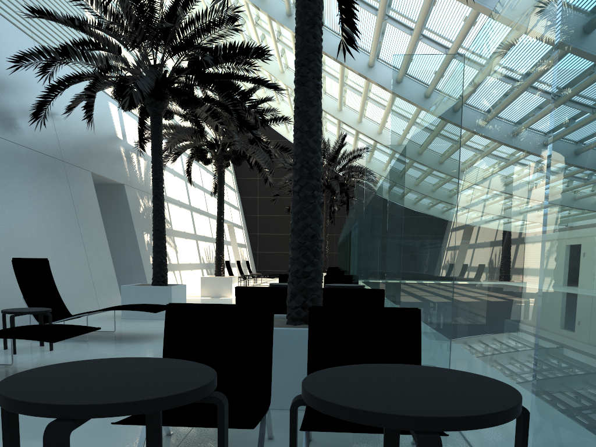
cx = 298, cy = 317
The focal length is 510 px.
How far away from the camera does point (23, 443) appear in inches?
125

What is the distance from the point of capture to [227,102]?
31.2 ft

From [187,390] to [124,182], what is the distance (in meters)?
13.9

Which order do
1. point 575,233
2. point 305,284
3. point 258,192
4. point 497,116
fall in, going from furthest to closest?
1. point 258,192
2. point 305,284
3. point 497,116
4. point 575,233

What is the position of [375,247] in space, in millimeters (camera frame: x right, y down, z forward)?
(1002, -920, 6591)

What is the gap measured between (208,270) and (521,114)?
19.7 meters

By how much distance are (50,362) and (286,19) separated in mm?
13619

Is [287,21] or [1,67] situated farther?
[287,21]

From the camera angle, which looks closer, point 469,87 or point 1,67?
point 469,87

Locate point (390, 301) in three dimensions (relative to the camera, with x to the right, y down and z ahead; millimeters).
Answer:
(698, -127, 3837)

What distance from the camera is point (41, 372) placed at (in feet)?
5.71

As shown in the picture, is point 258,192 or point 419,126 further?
point 258,192

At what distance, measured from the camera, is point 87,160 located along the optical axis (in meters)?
12.0

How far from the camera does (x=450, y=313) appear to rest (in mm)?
3818

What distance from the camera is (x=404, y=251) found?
3788 millimetres

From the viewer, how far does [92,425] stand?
3.54 metres

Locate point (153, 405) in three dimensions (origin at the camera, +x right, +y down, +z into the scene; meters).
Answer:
(-0.41, 0.25, 1.43)

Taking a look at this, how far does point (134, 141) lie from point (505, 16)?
14687mm

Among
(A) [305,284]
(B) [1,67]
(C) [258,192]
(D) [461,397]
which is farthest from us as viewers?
(C) [258,192]

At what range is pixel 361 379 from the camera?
1.70 metres

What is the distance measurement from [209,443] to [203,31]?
8.31 metres

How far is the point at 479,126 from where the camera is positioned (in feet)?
10.5

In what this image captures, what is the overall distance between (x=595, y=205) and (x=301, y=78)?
372cm
